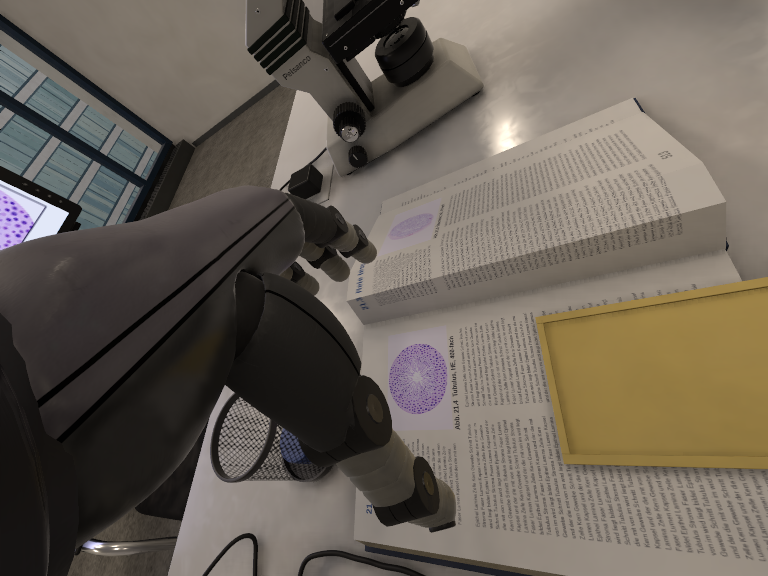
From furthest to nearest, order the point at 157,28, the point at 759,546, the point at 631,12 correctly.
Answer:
1. the point at 157,28
2. the point at 631,12
3. the point at 759,546

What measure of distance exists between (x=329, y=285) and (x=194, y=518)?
0.34 metres

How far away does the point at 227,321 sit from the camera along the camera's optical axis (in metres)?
0.06

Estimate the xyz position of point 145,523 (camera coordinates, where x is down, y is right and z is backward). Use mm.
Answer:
(1124, -1138, -1606)

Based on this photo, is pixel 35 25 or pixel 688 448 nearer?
pixel 688 448

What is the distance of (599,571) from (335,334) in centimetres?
23.6

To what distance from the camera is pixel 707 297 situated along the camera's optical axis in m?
0.22

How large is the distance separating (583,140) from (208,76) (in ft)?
12.99

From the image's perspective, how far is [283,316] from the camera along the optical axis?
75mm

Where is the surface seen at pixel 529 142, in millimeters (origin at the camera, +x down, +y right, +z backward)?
(-164, 164, -380)

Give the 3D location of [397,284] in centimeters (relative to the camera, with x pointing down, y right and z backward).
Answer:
(-0.3, 1.3, -32.2)

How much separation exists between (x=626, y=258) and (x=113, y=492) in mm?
296

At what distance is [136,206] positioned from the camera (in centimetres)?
342.8

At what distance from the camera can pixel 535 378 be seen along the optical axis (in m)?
0.26

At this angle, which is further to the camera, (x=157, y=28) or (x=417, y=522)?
(x=157, y=28)

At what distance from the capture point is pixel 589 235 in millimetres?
243

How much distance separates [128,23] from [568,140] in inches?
159.82

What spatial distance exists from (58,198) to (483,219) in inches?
89.22

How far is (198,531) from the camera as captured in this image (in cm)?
41.0

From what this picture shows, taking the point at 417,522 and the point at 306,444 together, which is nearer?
the point at 306,444

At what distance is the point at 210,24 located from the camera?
2.86 meters

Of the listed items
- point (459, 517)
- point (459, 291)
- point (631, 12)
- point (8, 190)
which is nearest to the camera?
point (459, 517)

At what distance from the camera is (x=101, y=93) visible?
11.105 feet
